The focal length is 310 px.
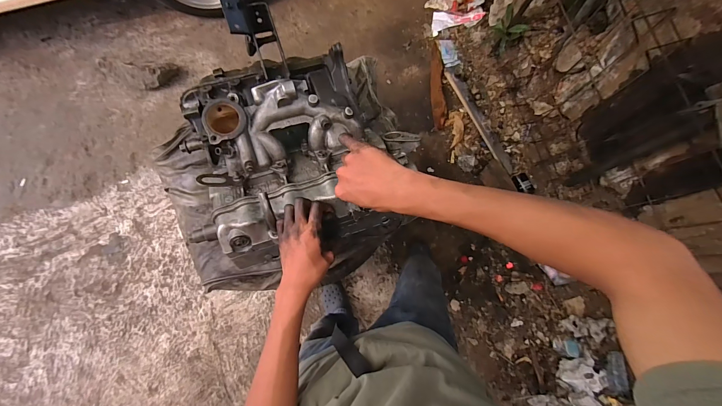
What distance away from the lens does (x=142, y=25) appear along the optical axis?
1.387 metres

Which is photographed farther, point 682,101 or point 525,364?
point 525,364

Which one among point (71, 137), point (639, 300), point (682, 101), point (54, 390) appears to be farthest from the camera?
point (71, 137)

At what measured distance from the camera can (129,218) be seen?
4.155 feet

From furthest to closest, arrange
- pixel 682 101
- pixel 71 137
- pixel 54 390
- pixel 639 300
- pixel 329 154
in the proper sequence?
pixel 71 137 → pixel 54 390 → pixel 682 101 → pixel 329 154 → pixel 639 300

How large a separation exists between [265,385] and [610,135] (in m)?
1.214

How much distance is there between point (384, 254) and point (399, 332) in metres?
0.815

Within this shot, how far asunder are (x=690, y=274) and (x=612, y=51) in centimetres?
99.9

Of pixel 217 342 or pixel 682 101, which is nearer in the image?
pixel 682 101

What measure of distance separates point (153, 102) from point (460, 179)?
1.395 metres

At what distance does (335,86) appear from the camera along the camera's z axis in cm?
65.9

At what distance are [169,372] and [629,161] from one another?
179.1 centimetres

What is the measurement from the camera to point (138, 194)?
1270 mm

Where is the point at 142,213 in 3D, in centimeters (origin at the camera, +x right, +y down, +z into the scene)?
(-91.3, 4.2, 127.7)

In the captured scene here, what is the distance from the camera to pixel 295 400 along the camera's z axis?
1.301 ft

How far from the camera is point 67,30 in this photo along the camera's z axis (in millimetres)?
1347

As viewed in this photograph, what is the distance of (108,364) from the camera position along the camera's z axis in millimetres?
1182

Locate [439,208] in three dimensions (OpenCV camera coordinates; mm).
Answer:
(86, 6, 334)

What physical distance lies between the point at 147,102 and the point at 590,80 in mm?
1732

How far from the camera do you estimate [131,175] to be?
4.151ft

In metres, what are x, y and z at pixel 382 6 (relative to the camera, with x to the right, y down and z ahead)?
(0.105, -0.966, 1.502)

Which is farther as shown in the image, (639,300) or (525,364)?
(525,364)

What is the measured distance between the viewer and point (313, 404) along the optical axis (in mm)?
396
